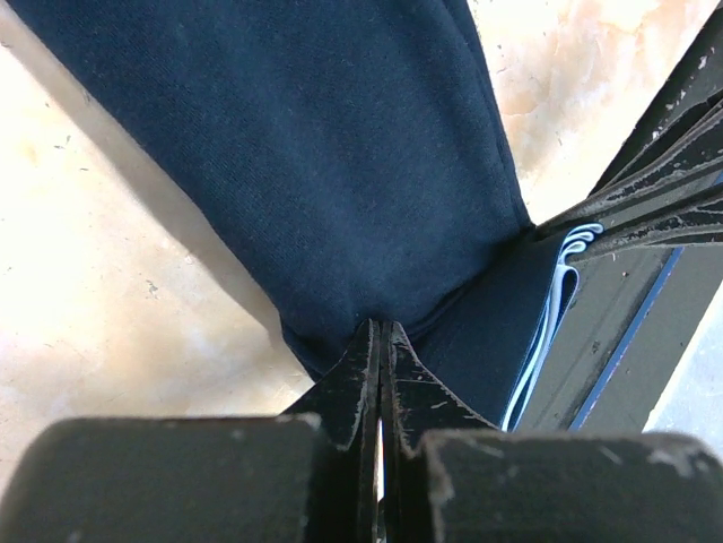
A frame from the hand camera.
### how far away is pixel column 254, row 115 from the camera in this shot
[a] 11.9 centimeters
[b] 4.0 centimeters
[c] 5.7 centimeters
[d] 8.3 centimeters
[a] 11.9 centimeters

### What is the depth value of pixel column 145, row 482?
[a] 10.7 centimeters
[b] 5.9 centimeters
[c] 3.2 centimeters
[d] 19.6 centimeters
[c] 3.2 centimeters

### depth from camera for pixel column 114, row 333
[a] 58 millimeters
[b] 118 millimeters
[b] 118 millimeters

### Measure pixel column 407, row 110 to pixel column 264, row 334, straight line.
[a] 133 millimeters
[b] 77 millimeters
[b] 77 millimeters

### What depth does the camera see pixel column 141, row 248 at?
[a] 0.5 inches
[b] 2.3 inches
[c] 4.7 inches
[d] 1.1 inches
[c] 4.7 inches

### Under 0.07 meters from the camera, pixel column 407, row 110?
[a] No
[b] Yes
[a] No

